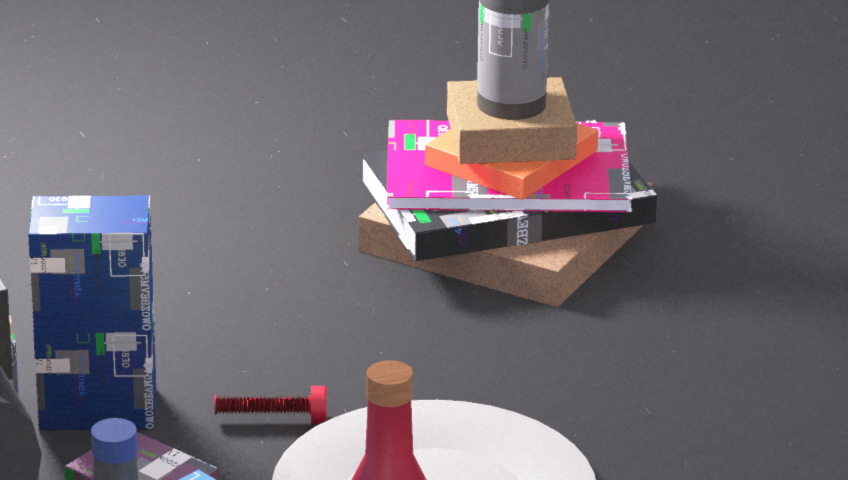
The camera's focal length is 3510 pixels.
The estimated depth of the bolt seen at column 278, row 405 from the camera is 2.78 metres.
The camera is separated from the spot at pixel column 643, row 320 by 2.93 metres.
From where the picture was taken, the box seen at column 511, row 135 is about 2.96 metres away.
